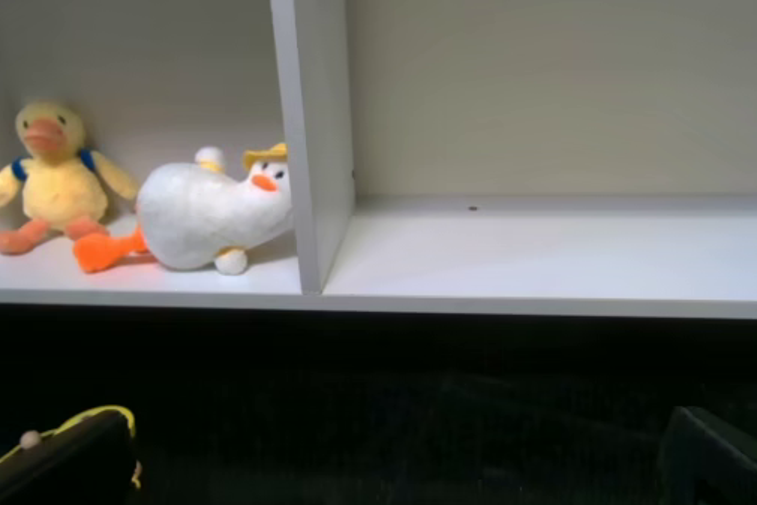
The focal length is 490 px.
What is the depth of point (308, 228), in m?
0.305
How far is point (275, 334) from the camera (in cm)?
43.6
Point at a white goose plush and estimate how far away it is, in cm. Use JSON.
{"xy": [210, 216], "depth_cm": 33.1}
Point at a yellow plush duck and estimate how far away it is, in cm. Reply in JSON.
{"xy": [54, 174], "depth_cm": 41.4}
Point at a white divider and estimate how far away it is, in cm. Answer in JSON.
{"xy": [317, 54], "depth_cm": 30.6}
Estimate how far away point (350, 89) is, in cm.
44.1
